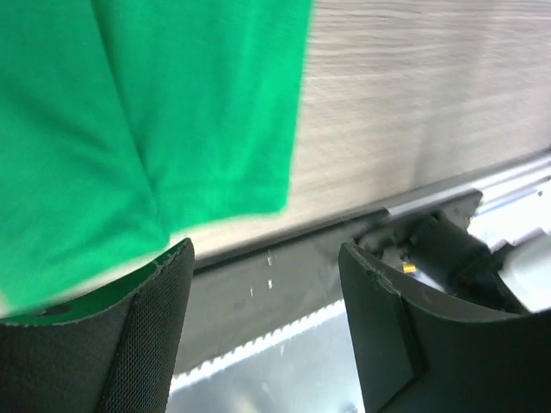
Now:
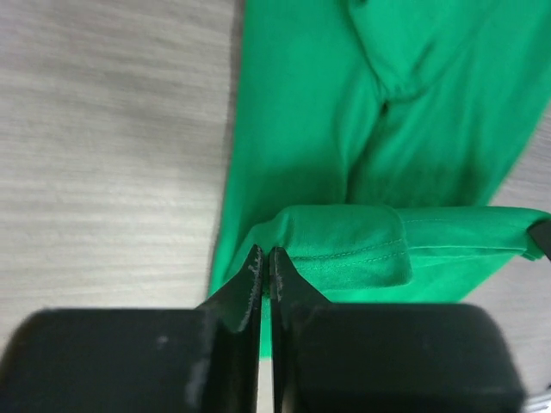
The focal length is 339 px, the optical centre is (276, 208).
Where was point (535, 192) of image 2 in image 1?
out of view
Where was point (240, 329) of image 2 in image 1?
on the gripper
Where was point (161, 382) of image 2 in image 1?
on the gripper
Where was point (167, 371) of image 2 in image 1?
on the gripper
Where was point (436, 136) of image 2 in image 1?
out of view
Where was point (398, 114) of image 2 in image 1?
out of view
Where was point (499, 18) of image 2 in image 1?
out of view
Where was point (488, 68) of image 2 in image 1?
out of view
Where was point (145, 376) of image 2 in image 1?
on the gripper
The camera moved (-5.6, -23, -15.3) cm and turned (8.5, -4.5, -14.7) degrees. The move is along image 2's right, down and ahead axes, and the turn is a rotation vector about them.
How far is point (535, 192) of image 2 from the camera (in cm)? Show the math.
In image 1: out of view, so can't triangulate
Depth by eye ≈ 28.6 cm
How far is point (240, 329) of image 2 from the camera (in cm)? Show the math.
In image 1: it moves with the camera, so can't triangulate
Depth by eye ≈ 4.2 cm
